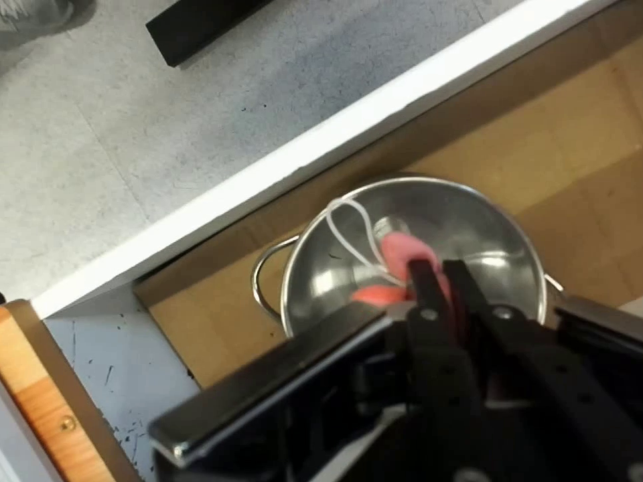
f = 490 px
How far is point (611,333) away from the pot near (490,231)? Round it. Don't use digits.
Twelve centimetres.
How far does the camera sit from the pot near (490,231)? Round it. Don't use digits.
Twenty-two centimetres.
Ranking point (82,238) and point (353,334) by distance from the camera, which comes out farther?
Point (82,238).
